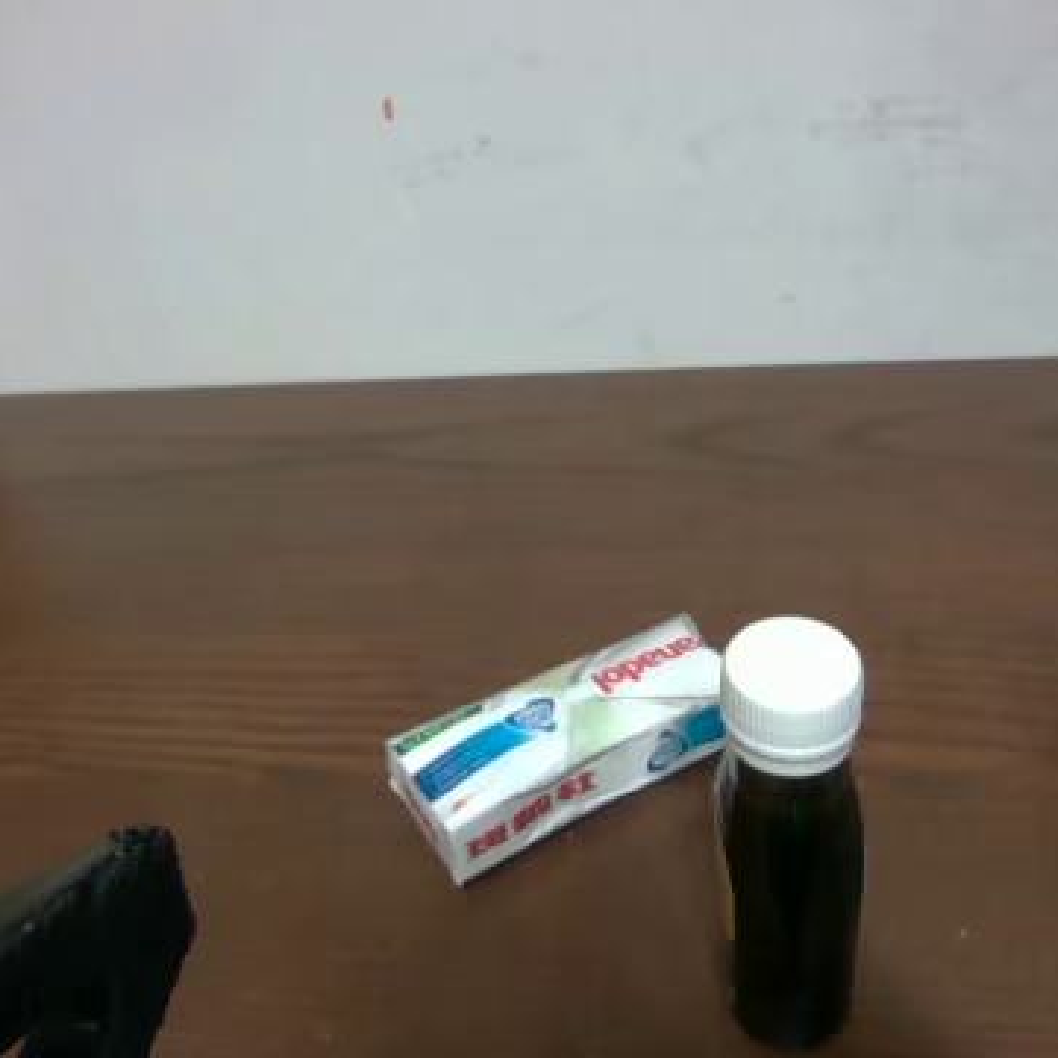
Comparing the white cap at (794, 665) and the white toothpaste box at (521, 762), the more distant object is the white toothpaste box.
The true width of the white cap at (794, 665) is 2.8 centimetres.
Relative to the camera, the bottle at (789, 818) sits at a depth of 20.0 centimetres.
